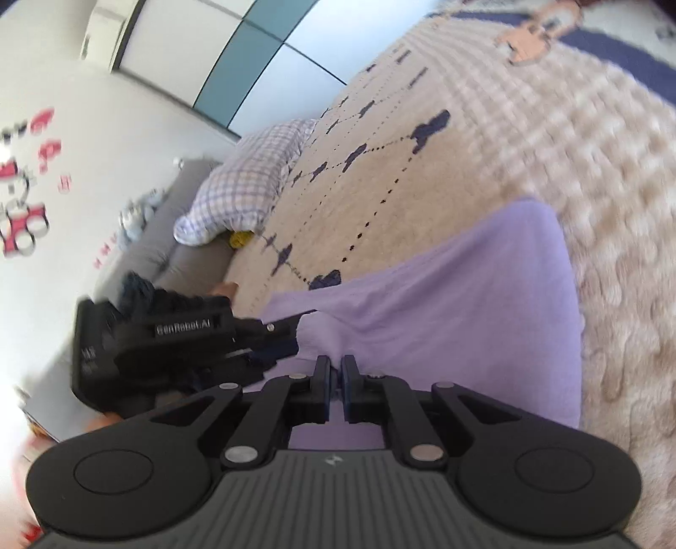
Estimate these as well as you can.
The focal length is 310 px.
When the surface at (197, 289) and the surface at (190, 513) are compared by distance to the camera, the closer is the surface at (190, 513).
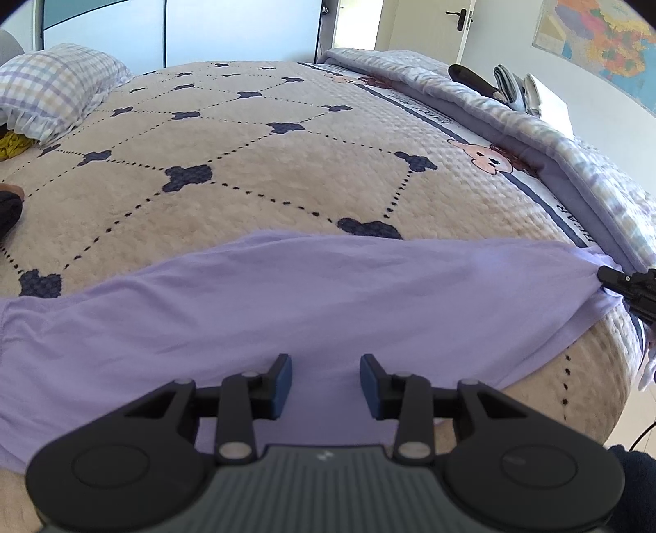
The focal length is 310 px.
When the surface at (500, 53) and the surface at (387, 290) are compared by distance to the camera, the closer is the surface at (387, 290).
